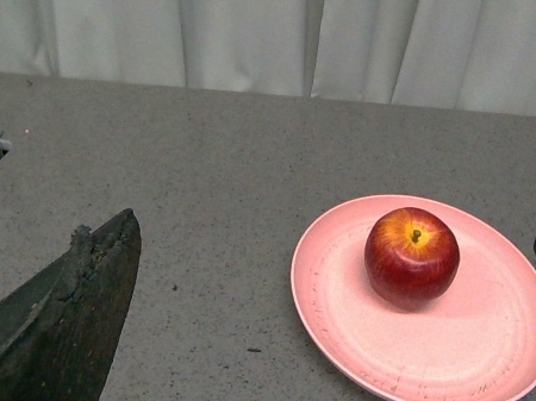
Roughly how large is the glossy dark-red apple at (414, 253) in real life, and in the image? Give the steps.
True size ≈ 8.0 cm
Opposite edges: (370, 281), (451, 231)
Size in the image = √((451 − 370)² + (281 − 231)²) = 95 px
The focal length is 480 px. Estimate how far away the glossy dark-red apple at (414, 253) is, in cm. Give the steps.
Depth = focal length × true size ÷ size in the image = 480 × 8.0 ÷ 95 = 40.4 cm
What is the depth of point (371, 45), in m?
0.704
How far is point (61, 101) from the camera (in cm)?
69.3
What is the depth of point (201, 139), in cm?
63.1
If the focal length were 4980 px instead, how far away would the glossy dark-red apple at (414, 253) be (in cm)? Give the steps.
Depth = focal length × true size ÷ size in the image = 4980 × 8.0 ÷ 95 = 419.4 cm
